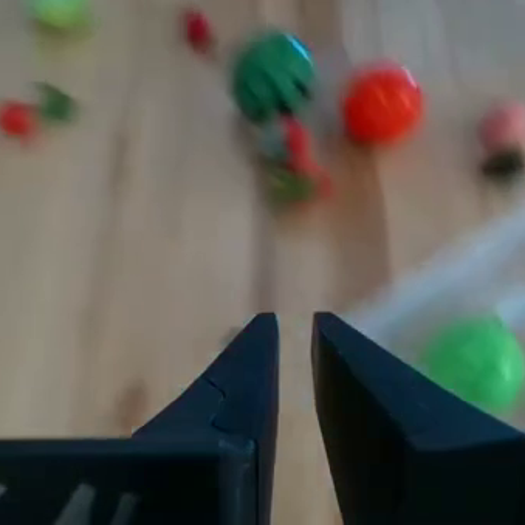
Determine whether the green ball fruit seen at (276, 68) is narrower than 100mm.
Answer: yes
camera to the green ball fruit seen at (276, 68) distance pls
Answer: 12.7in
